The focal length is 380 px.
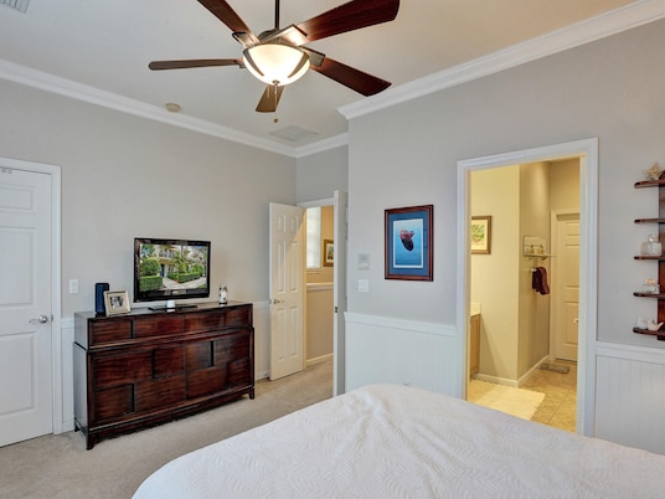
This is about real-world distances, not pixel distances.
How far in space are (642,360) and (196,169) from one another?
3961mm

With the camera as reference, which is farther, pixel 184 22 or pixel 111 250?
pixel 111 250

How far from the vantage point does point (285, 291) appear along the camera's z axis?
4707 millimetres

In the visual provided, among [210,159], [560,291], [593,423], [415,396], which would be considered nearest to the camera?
[415,396]

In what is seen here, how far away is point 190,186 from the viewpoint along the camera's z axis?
13.0ft

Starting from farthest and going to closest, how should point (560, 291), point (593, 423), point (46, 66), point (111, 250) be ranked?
1. point (560, 291)
2. point (111, 250)
3. point (46, 66)
4. point (593, 423)

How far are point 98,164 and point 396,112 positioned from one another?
8.75 ft

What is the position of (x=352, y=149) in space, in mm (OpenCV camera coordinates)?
(187, -952, 3731)

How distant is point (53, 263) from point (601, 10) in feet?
13.7

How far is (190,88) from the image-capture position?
3.25 meters

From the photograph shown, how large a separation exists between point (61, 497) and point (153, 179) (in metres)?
2.64

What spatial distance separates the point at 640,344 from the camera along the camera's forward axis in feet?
7.55

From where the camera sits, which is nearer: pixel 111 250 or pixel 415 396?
pixel 415 396

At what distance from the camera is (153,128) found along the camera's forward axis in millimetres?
3692

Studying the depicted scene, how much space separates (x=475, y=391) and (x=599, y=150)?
2.81 m

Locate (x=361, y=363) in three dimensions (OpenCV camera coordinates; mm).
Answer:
(267, 1074, 3598)

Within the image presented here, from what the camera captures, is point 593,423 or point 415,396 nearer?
point 415,396

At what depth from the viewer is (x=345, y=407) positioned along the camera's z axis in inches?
72.6

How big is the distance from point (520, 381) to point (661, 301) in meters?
2.60

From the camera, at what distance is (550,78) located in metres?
2.66

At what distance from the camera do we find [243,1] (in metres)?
2.18

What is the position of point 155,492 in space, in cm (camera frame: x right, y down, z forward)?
(-57, 78, 118)

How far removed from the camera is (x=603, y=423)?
2.37 meters
